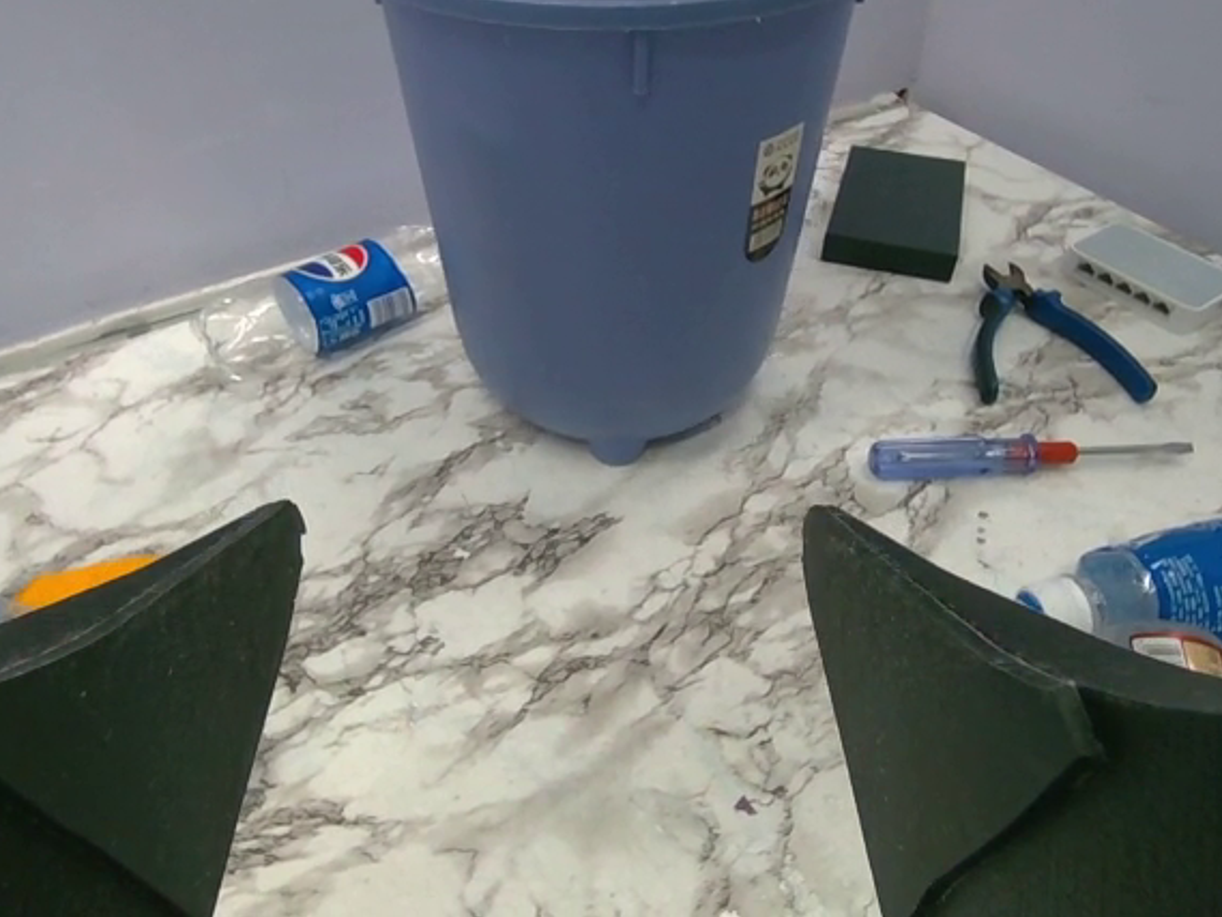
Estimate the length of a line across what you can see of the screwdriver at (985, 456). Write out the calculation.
Actual size ~ 19.5 cm
Edges: (870, 460), (1192, 449)
Apparent size = sqrt((1192 - 870)**2 + (460 - 449)**2) = 322 px
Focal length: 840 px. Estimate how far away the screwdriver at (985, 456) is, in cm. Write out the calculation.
Depth = focal length * actual size / apparent size = 840 * 19.5 / 322 = 50.9 cm
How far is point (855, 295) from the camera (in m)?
0.636
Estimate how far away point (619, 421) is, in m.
0.472
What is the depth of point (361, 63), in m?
0.626
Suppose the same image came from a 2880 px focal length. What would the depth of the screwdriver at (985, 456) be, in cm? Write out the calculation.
Depth = focal length * actual size / apparent size = 2880 * 19.5 / 322 = 174.4 cm
